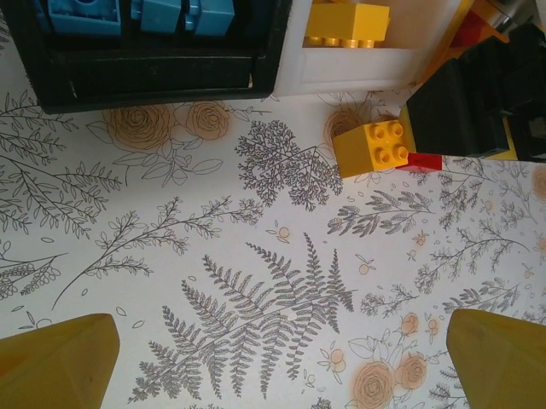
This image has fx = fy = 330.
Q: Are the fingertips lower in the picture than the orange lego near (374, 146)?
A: yes
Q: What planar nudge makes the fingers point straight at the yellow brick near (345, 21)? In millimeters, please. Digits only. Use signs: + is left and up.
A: -40, 85
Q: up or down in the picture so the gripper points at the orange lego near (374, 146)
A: up
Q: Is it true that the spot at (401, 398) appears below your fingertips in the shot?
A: yes
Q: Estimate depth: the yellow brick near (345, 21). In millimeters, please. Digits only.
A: 200
